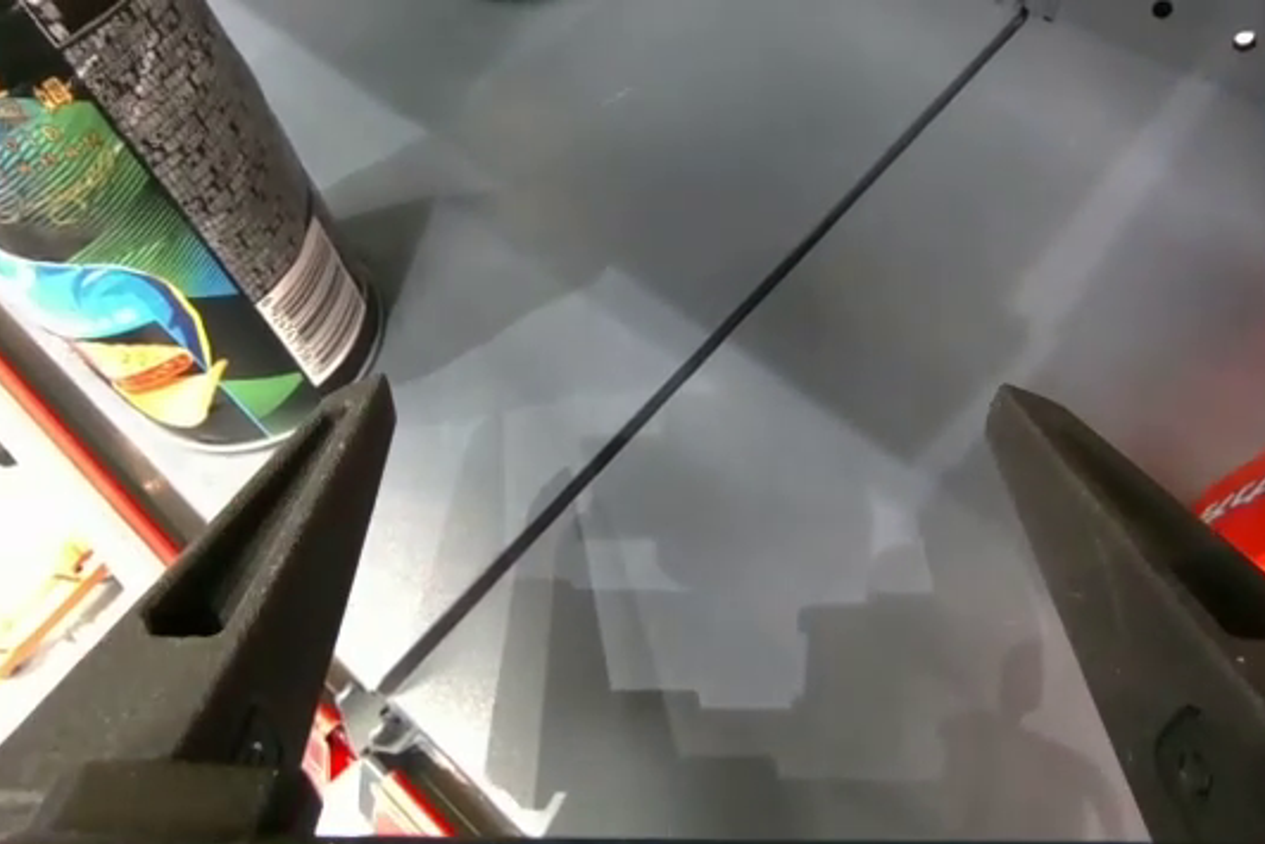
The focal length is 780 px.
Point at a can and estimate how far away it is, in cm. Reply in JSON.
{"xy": [91, 162], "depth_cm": 12.6}
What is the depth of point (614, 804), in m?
0.164
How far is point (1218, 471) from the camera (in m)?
0.201
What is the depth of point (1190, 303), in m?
0.224
